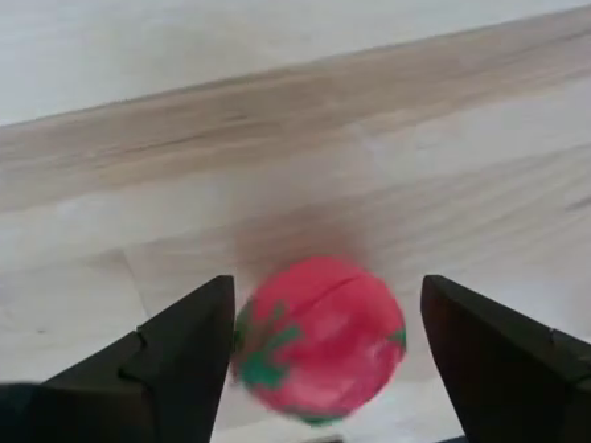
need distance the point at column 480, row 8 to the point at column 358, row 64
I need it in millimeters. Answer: Around 41 mm, point to point.
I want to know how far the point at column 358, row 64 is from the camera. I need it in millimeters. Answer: The point at column 358, row 64 sits about 133 mm away.
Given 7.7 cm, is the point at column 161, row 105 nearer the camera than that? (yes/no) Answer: no
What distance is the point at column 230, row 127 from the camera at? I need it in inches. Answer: I'd estimate 5.3 in.
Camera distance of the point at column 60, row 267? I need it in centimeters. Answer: Estimated at 14.3 cm.
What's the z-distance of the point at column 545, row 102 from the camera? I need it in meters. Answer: The camera is 0.147 m from the point at column 545, row 102.
